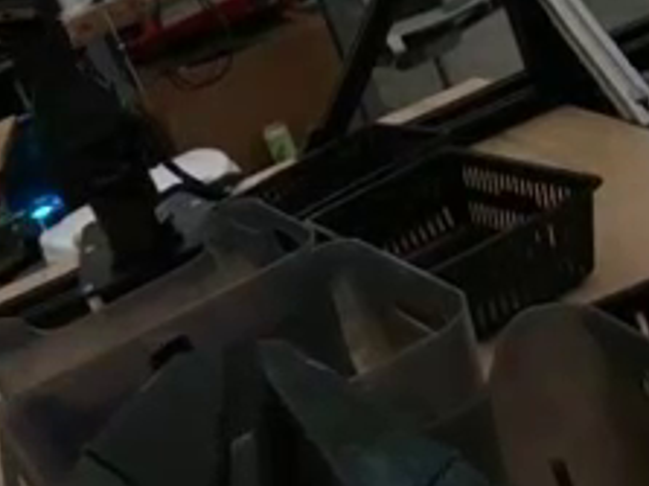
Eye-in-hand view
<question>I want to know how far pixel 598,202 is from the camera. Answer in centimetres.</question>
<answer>63 cm.</answer>
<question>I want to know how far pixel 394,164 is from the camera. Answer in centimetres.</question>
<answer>80 cm.</answer>
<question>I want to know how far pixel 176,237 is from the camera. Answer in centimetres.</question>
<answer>73 cm.</answer>
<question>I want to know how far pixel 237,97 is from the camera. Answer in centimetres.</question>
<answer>278 cm.</answer>
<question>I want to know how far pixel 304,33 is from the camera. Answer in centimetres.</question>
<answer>279 cm.</answer>
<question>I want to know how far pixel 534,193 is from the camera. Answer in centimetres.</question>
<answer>58 cm.</answer>
